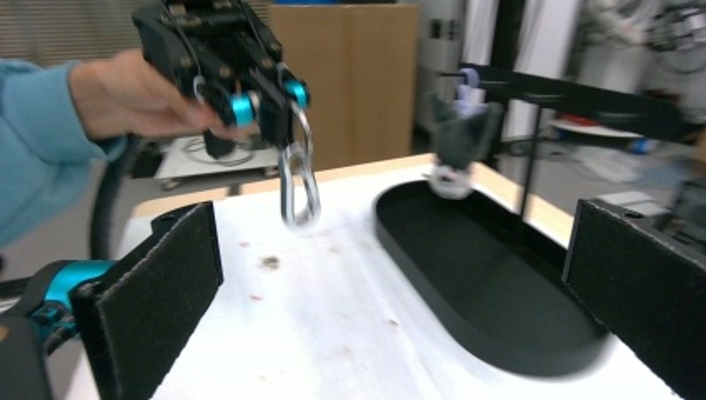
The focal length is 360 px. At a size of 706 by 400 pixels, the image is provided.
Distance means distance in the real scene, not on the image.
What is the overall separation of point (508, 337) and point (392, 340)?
3.89 inches

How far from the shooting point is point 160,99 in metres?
0.25

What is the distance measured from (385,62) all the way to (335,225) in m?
1.70

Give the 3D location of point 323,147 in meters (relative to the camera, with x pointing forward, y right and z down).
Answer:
(2.062, -0.160, -0.303)

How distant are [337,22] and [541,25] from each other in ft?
3.81

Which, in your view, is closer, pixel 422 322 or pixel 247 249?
pixel 422 322

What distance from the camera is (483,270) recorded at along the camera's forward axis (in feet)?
1.26

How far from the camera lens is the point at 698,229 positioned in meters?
1.18

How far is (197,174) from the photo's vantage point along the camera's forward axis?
77.88 inches

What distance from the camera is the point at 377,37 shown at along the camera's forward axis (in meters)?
1.89

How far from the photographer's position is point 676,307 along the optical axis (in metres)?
0.07

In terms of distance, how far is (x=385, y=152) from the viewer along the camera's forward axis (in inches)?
87.53

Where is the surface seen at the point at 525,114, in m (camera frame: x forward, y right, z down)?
(2.276, 1.097, -0.548)

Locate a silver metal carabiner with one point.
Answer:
(300, 179)

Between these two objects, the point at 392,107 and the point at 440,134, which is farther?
the point at 392,107

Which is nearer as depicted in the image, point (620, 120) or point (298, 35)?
point (620, 120)

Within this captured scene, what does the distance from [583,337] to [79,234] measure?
2055 millimetres

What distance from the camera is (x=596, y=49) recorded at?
99.33 inches
